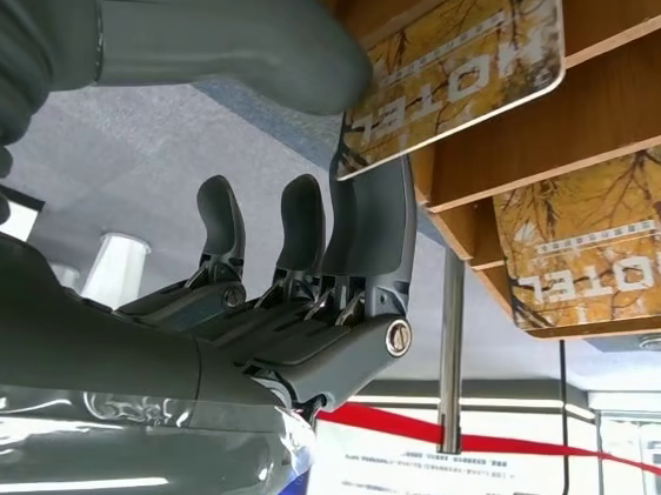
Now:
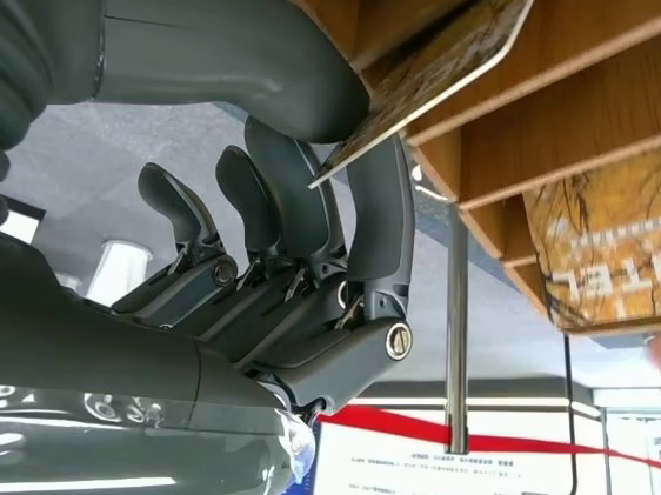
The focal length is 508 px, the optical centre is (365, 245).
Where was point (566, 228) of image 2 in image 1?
[533, 234]
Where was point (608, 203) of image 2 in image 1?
[573, 211]
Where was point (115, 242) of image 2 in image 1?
[114, 235]
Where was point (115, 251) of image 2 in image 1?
[114, 243]
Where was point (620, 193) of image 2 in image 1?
[585, 201]
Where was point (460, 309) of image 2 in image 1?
[456, 309]
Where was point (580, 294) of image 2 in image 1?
[544, 299]
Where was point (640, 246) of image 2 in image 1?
[602, 253]
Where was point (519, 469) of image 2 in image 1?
[512, 470]
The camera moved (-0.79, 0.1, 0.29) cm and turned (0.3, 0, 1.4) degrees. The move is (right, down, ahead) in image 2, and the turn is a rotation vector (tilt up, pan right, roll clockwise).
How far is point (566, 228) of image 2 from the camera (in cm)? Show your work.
Same point in image 1: (533, 234)
Lens distortion: small
Without the rotation = (533, 234) rotated by (-0.3, 0, -1.4) degrees = (533, 233)
Parallax in x = 533 - 566 = -33 px
Pixels from centre = 533 - 365 = 168 px
Depth = (focal length * move right - pixels from centre * move ahead) / parallax = (508 * (-0.79) - 168 * 0.29) / (-33) = (-401.32 - 48.72) / (-33) = -450.04 / (-33) = 13.6 cm
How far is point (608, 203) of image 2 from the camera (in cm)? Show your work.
Same point in image 1: (573, 211)
Lens distortion: small
Without the rotation = (573, 211) rotated by (-0.3, 0, -1.4) degrees = (572, 209)
Parallax in x = 572 - 608 = -36 px
Pixels from centre = 572 - 365 = 207 px
Depth = (focal length * move right - pixels from centre * move ahead) / parallax = (508 * (-0.79) - 207 * 0.29) / (-36) = (-401.32 - 60.03) / (-36) = -461.35 / (-36) = 12.8 cm
